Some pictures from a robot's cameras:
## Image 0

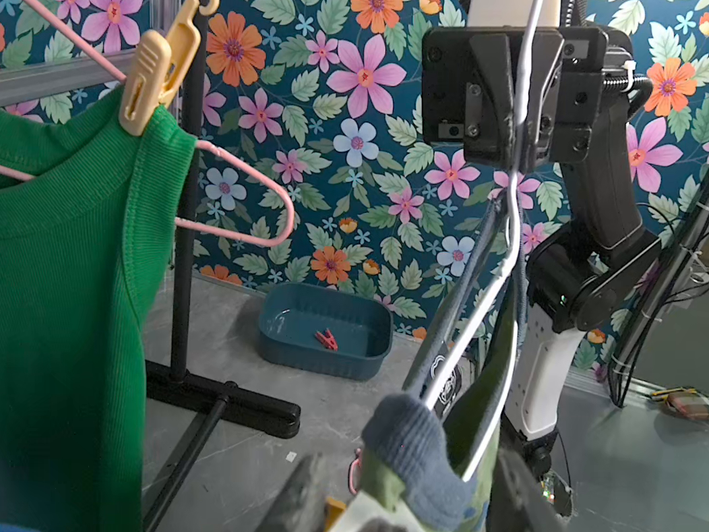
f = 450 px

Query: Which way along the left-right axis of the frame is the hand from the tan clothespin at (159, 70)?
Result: right
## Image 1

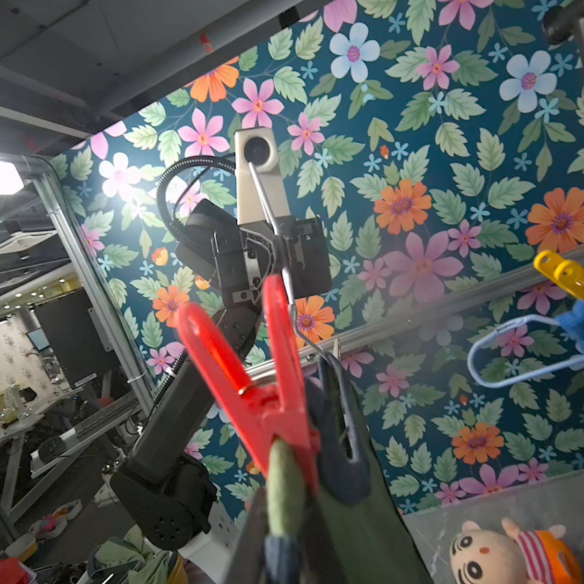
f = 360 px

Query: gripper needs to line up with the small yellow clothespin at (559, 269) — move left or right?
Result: right
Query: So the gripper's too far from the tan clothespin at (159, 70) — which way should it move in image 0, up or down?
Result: up
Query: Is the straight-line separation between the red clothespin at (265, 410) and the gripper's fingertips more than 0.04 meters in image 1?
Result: nope
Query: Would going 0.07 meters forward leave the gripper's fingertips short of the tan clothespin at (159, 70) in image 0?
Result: yep
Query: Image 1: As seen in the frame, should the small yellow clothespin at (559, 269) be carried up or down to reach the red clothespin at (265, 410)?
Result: down
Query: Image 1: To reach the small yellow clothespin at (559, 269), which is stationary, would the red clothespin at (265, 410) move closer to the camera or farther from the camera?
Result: farther
